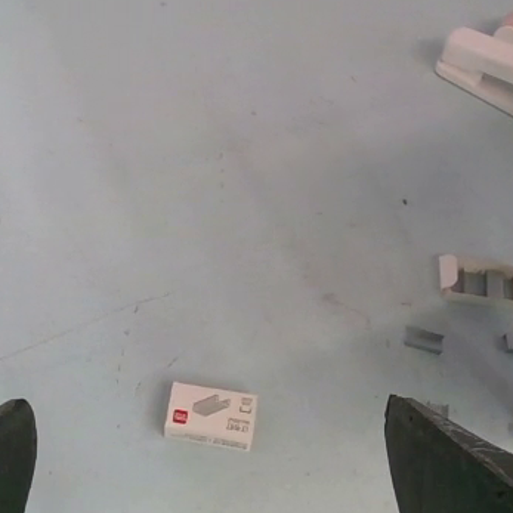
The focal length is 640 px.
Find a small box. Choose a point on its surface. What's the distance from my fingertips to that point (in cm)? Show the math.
Where the fingertips would meet: pixel (209, 410), depth ≈ 14.9 cm
Small box: pixel (210, 417), depth ≈ 39.2 cm
Ahead = object depth - fingertip depth = 39.2 - 14.9 = 24.3 cm
Right of the fingertips ≈ -0.2 cm
Down from the fingertips ≈ 3.3 cm
Straight-line distance = sqrt(ahead^2 + right^2 + down^2) = sqrt(24.3^2 + (-0.2)^2 + 3.3^2) = 24.5 cm
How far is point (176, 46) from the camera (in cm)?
57.0
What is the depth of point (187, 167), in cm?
50.4
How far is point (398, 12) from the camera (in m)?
0.62
